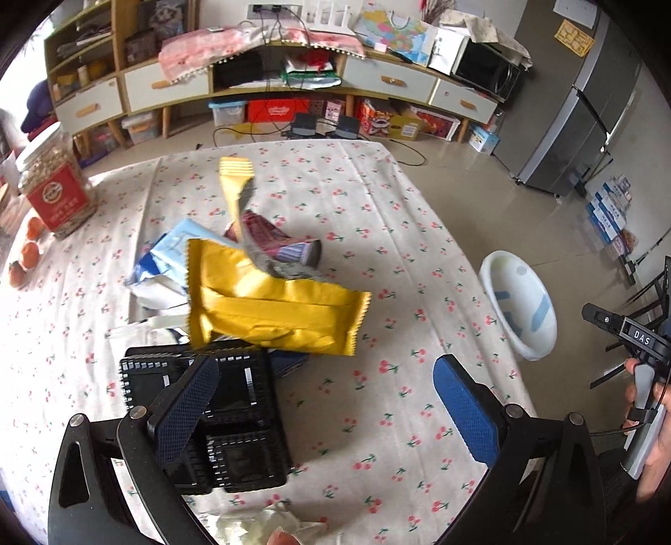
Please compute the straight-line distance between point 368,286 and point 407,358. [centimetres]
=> 8.1 centimetres.
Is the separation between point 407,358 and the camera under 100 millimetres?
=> No.
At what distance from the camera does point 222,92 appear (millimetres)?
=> 751 millimetres.
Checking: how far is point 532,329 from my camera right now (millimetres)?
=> 342 millimetres.
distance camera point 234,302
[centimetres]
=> 14.7 centimetres.
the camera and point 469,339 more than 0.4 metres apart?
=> No.
